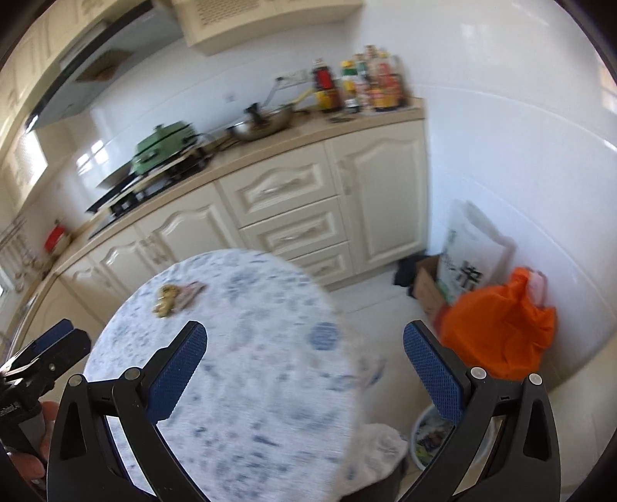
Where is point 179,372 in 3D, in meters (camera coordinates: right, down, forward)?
(-0.048, 0.047, 0.077)

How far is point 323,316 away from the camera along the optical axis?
0.292 m

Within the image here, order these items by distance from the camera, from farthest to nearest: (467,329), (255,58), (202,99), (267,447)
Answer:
1. (202,99)
2. (255,58)
3. (467,329)
4. (267,447)

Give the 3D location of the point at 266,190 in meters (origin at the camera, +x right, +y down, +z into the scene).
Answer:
(-0.129, -0.222, 0.824)

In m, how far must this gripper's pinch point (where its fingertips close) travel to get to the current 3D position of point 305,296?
0.200

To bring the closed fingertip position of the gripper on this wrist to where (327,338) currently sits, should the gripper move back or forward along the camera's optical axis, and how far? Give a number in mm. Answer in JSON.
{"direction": "forward", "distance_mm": 138}

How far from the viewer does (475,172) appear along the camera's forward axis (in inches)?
23.01

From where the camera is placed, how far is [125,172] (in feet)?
2.933

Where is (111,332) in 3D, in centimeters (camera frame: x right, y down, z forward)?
(-44.1, 18.1, 39.5)

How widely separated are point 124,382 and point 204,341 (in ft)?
0.172

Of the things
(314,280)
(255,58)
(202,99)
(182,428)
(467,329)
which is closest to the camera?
(182,428)

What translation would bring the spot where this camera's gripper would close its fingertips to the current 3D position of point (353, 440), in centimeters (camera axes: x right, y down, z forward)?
(4.8, 14.2, 4.3)

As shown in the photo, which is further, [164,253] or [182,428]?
[164,253]

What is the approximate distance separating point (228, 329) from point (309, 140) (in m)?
0.653

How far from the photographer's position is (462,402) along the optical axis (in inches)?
2.08

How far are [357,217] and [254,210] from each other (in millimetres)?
412

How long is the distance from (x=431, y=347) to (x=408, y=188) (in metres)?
0.966

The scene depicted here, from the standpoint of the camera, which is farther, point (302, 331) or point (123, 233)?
point (123, 233)

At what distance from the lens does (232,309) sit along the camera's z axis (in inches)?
13.77

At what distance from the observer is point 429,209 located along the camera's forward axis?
980mm

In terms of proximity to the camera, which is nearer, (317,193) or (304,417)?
(304,417)

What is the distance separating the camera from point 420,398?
69.8cm

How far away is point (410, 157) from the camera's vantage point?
81.7cm

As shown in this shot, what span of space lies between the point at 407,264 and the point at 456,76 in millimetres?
890

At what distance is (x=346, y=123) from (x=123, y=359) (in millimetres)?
894

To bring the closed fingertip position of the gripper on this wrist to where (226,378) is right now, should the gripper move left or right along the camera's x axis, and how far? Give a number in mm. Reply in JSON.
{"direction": "left", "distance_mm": 97}

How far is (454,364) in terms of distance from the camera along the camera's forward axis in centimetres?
6.7
